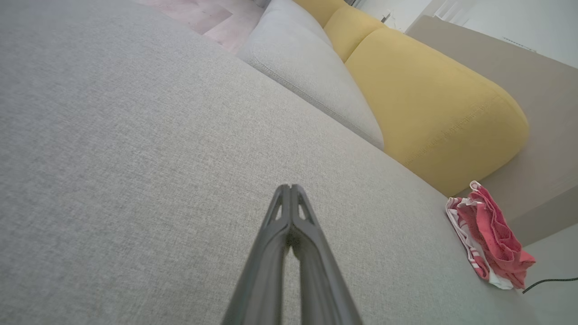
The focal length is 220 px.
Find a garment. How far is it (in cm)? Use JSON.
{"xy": [489, 236], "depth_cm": 36.8}
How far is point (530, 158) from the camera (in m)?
0.689
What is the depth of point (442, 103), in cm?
69.8
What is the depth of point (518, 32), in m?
1.146
